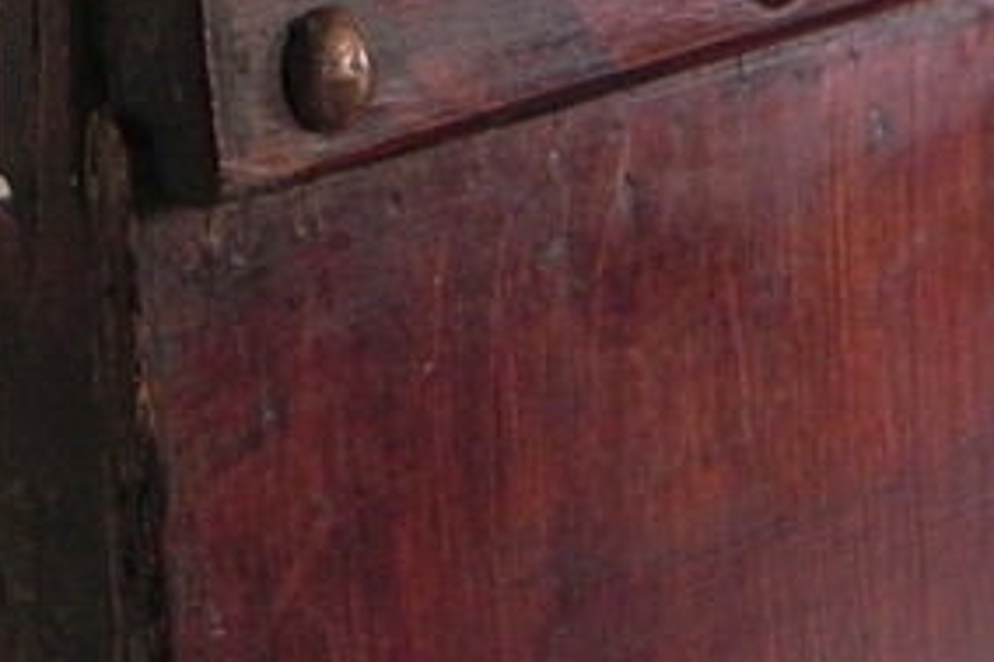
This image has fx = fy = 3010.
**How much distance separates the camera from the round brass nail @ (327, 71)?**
268 mm

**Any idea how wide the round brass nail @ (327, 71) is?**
11 mm

